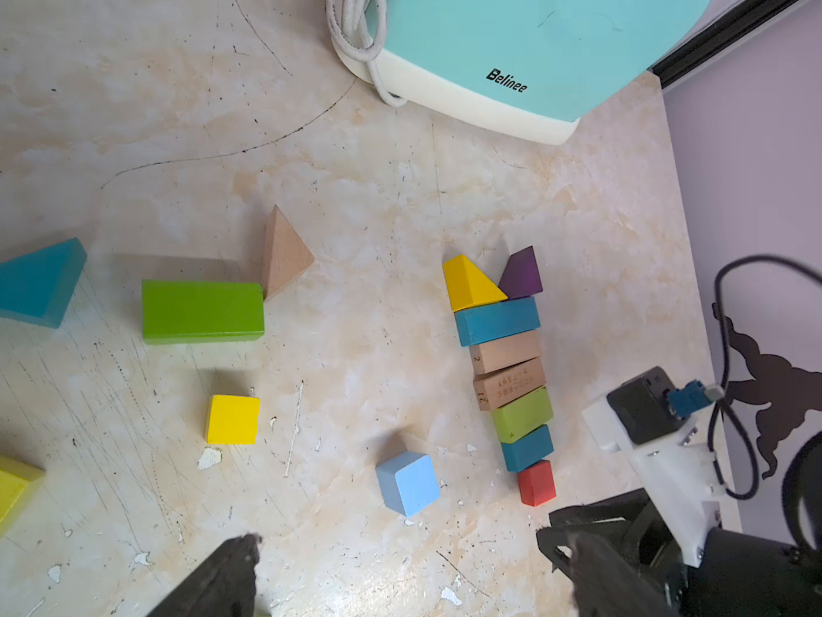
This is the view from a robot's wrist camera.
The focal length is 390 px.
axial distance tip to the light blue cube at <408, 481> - 13.3 centimetres
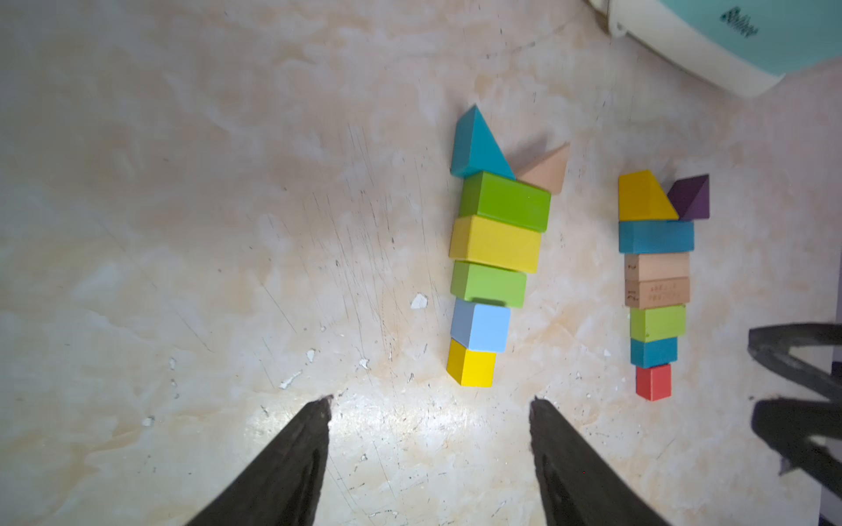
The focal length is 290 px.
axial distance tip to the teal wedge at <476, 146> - 14.5 centimetres
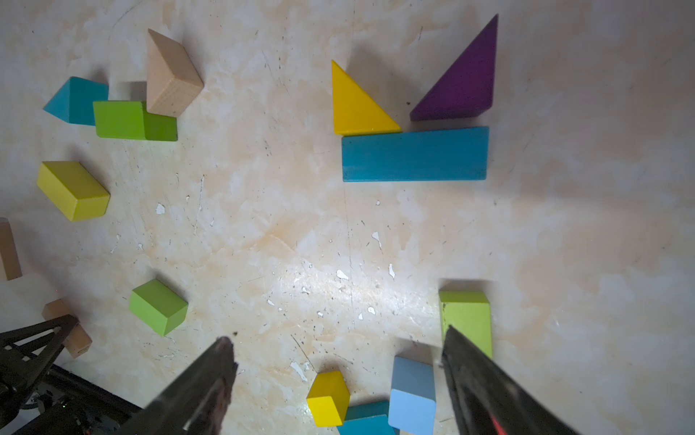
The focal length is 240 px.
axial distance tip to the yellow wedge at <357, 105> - 9.8 centimetres
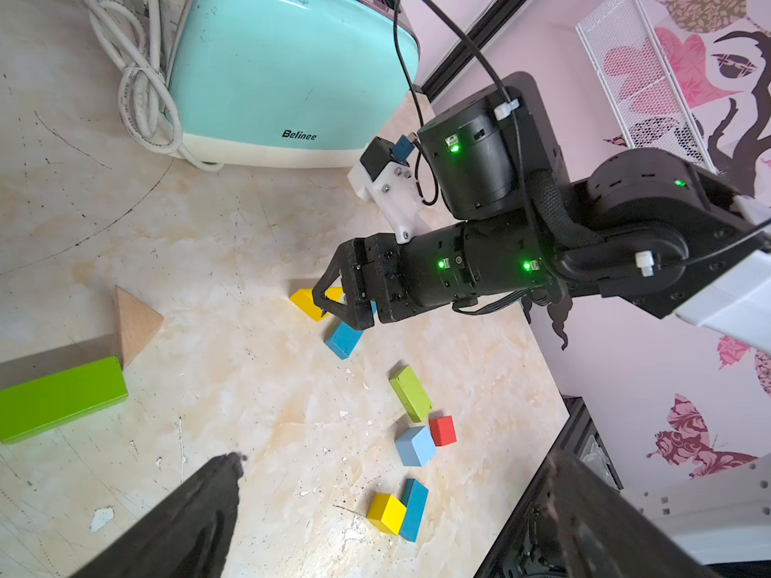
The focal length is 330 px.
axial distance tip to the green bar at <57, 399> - 9.4 centimetres
